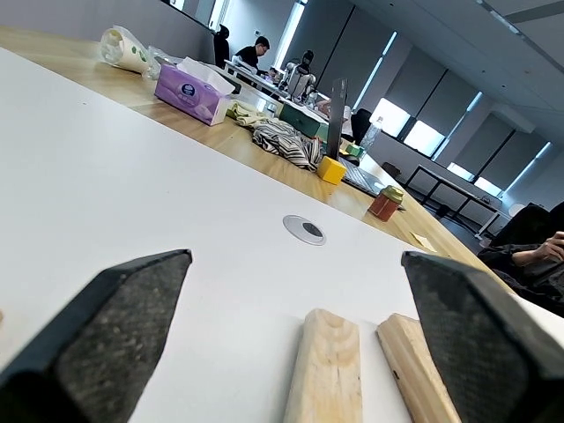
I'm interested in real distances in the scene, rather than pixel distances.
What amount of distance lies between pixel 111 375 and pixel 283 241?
0.244 meters

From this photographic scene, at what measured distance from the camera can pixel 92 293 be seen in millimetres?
58

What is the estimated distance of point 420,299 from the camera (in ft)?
0.274

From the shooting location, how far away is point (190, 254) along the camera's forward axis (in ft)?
0.306

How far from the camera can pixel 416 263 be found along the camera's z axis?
86mm

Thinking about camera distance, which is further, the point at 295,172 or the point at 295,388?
the point at 295,172

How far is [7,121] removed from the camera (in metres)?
0.238

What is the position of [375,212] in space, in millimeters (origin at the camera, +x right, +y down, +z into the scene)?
(196, -45, 611)

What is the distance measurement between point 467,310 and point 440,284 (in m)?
0.012

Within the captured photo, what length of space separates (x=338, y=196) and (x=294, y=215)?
0.269m

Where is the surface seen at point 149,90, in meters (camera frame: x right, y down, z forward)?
(-0.302, -0.304, 0.572)

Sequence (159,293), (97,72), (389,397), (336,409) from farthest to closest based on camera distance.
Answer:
(97,72)
(389,397)
(336,409)
(159,293)

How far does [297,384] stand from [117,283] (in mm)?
113

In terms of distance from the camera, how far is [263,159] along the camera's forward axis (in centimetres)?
56.5

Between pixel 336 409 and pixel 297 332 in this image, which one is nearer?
pixel 336 409

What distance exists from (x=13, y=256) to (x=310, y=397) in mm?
177

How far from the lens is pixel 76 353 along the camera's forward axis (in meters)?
0.048

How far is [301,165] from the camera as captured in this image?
2.149 feet

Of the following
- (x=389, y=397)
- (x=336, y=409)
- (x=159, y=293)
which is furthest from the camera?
(x=389, y=397)

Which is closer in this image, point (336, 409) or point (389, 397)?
point (336, 409)

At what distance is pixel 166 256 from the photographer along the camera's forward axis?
3.19 inches

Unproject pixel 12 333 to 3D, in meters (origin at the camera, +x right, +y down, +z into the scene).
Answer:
(-0.125, 0.046, 0.118)

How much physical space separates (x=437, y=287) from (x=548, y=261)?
4.208ft
